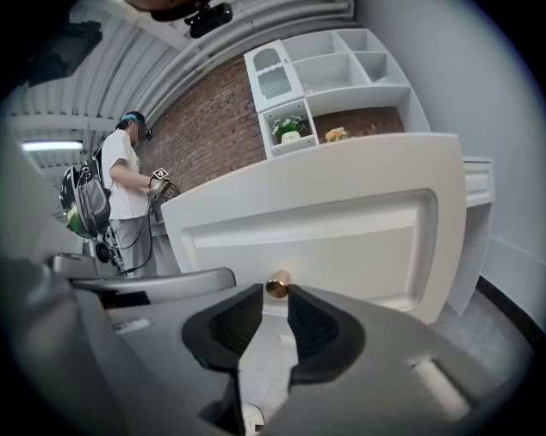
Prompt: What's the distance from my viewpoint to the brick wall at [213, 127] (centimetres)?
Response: 112.3 centimetres

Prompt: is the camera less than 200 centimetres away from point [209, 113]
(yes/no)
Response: Yes

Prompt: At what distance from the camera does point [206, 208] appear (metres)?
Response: 0.124 metres

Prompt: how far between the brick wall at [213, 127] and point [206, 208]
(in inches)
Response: 57.9 inches

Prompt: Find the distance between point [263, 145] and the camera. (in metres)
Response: 1.011 metres

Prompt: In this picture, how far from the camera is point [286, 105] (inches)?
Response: 24.2 inches

